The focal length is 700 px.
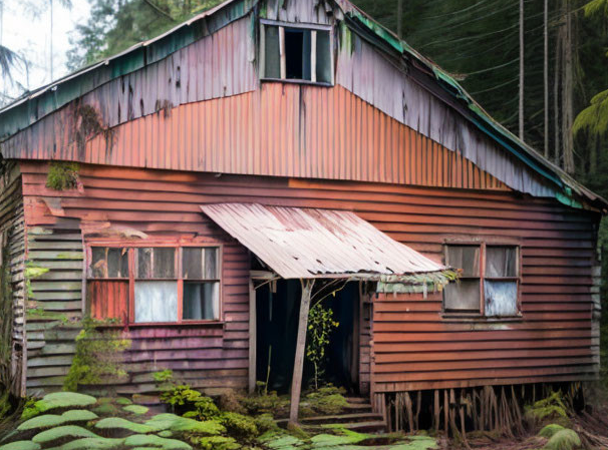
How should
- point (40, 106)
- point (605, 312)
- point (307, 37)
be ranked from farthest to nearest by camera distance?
1. point (605, 312)
2. point (307, 37)
3. point (40, 106)

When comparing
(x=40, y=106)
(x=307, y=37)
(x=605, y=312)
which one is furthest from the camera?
(x=605, y=312)

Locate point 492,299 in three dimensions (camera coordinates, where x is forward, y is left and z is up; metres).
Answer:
(12.48, -3.39, -1.34)

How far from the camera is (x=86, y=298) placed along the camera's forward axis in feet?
32.7

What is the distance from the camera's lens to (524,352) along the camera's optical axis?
12.6 metres

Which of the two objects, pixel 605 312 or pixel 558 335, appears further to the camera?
pixel 605 312

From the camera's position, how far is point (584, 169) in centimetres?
2011

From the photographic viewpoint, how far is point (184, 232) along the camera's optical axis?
1063 cm

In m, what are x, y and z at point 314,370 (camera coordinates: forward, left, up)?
(12.59, -0.19, -2.64)

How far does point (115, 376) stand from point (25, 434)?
144 cm

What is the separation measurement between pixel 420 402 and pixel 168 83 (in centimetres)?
675

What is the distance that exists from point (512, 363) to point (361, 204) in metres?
4.01

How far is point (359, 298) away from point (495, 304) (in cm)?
262

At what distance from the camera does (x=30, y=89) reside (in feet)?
32.7

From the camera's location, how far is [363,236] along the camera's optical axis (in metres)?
10.8

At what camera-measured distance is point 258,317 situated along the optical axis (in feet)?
43.0

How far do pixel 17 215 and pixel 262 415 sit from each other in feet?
15.6

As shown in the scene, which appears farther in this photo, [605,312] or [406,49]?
[605,312]

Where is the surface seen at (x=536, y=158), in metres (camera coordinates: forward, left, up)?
(12.57, -4.19, 1.19)

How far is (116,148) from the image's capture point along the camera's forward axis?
10.2 metres

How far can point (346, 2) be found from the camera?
38.4 feet

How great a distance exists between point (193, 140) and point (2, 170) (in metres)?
3.26

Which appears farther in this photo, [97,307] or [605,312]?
[605,312]
